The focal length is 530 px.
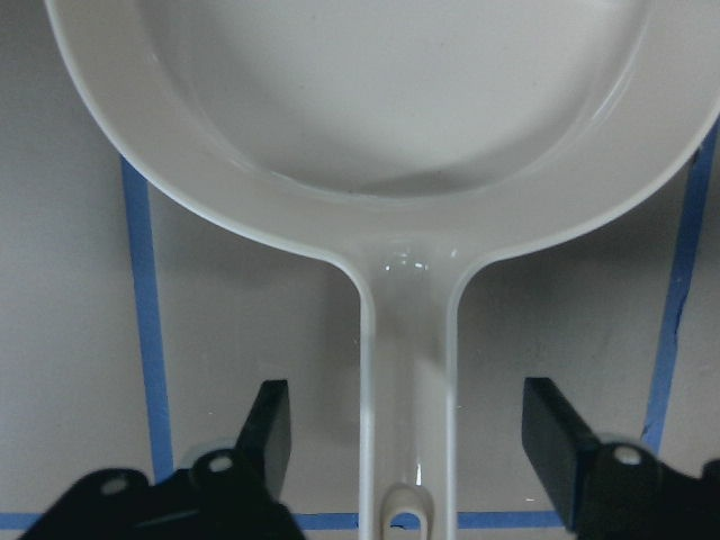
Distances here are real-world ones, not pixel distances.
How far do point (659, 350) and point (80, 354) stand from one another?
0.26 m

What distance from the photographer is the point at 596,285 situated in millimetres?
236

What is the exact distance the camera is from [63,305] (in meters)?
0.23

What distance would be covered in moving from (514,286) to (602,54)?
0.10m

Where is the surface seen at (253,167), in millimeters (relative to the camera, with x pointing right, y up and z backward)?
(-46, 41, -212)

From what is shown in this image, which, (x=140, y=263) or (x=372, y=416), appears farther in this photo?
(x=140, y=263)

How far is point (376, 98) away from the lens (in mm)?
209

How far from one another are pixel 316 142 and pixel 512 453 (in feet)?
0.57

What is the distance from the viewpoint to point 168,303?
22.9 centimetres

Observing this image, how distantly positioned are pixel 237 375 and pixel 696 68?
21.6cm

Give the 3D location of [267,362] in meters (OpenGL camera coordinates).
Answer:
(-0.046, -0.043, -0.237)

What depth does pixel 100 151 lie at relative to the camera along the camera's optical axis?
0.21 metres

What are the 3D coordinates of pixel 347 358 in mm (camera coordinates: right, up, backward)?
(-10, -41, -239)

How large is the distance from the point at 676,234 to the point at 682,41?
83 mm

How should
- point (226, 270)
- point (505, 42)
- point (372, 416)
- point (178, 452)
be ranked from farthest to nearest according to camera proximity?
1. point (178, 452)
2. point (226, 270)
3. point (505, 42)
4. point (372, 416)

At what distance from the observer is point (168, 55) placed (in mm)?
197

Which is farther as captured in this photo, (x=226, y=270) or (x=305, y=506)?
(x=305, y=506)

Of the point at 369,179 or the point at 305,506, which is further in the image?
the point at 305,506

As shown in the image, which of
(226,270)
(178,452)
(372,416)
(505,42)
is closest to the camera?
(372,416)

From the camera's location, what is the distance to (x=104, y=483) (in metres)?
0.10

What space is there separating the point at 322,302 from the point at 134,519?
147mm

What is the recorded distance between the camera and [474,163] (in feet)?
0.71

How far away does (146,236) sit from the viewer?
221 millimetres
